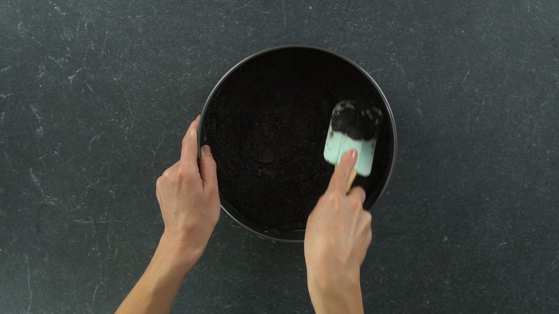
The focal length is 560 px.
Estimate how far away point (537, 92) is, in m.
0.686
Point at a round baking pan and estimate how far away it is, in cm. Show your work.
Position in the image: (262, 87)
Edge pixels: (218, 167), (368, 74)
Span in the image = sqrt((368 - 218)**2 + (167 - 74)**2) = 176 px
Physical span ~ 21.2 cm
Distance from the camera = focal length * physical span / span in the image = 560 * 21.2 / 176 = 67.5 cm
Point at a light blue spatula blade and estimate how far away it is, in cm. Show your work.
Position in the image: (346, 144)
Edge pixels: (326, 141), (372, 160)
Span in the image = sqrt((372 - 326)**2 + (160 - 141)**2) = 50 px
Physical span ~ 5.8 cm
Distance from the camera = focal length * physical span / span in the image = 560 * 5.8 / 50 = 65.0 cm
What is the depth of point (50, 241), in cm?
71.3
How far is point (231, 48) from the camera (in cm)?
69.5
